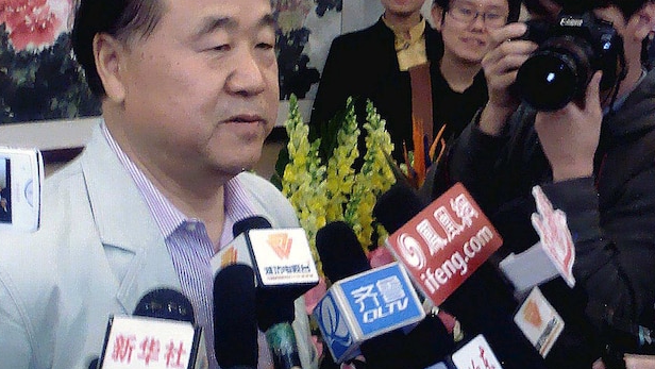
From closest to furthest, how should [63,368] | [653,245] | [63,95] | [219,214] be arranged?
[63,368], [219,214], [653,245], [63,95]

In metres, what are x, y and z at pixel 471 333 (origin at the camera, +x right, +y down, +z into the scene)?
(0.12, 0.13, 0.67)

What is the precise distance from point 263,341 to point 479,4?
5.96ft

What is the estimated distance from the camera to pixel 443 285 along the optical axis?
64 cm

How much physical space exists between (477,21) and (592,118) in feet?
4.48

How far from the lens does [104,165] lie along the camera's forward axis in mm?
823

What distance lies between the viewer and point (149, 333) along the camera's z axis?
1.68 ft

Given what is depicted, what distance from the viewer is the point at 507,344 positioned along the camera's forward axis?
2.15ft

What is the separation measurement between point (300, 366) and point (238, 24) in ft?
1.18

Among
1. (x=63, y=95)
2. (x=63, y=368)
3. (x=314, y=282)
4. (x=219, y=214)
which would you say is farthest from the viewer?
(x=63, y=95)

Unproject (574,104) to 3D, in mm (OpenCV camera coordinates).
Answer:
(342, -111, 1087)

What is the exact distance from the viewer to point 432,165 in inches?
50.9

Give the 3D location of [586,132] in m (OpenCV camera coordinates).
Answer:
(0.35, -0.07, 1.08)

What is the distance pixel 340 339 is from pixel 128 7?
16.6 inches

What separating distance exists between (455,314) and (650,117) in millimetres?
632

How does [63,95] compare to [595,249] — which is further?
[63,95]

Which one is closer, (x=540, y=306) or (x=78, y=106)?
(x=540, y=306)

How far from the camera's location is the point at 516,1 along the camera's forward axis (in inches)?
95.5

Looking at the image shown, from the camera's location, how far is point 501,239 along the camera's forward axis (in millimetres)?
681

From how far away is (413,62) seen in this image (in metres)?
2.56

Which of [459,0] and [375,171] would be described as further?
[459,0]

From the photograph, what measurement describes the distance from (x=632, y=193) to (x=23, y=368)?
2.72 feet

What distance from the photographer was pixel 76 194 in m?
0.82
